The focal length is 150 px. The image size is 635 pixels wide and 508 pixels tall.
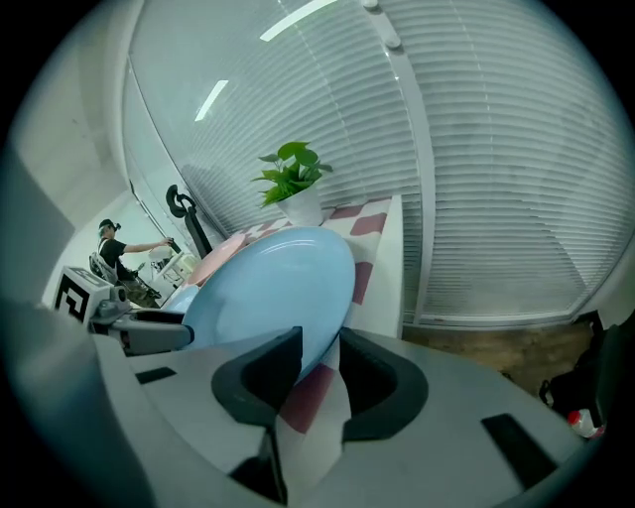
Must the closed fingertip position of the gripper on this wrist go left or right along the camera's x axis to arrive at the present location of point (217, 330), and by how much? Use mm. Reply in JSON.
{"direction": "left", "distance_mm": 131}

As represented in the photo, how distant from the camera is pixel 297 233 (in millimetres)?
227

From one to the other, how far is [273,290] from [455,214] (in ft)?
1.549

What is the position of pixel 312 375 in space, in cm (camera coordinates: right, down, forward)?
(-0.6, 11.8, 12.1)

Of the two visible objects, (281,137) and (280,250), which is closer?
(280,250)

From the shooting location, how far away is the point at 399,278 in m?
0.168

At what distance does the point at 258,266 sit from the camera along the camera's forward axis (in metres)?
0.237

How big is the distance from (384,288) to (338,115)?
0.399 m

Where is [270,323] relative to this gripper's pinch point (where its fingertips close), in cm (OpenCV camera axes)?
(-4.9, 2.9, 5.4)

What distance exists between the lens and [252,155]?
454 millimetres

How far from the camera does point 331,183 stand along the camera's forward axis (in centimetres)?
42.3

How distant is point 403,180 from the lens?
0.332 meters

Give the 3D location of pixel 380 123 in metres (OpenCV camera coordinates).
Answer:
(0.143, -0.301, 0.266)

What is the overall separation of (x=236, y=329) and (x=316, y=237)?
166 millimetres

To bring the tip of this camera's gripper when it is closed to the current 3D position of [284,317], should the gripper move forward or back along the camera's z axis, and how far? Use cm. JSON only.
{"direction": "forward", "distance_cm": 5.2}

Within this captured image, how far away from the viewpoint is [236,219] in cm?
77.0

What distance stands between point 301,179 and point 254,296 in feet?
0.874

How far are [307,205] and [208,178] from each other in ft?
2.202

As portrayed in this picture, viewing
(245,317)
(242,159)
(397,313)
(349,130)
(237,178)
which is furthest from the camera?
(237,178)

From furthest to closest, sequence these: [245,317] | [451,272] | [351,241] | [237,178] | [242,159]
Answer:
[237,178]
[242,159]
[451,272]
[351,241]
[245,317]

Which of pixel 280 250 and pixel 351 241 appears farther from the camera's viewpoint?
pixel 351 241

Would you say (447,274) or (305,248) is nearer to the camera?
(305,248)

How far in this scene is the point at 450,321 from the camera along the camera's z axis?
590 mm

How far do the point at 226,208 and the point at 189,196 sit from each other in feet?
1.069

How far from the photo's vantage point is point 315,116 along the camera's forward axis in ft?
1.005

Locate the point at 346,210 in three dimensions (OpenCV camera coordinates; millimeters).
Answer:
(74, -113, 380)

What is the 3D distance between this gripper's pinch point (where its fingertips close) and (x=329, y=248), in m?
0.101
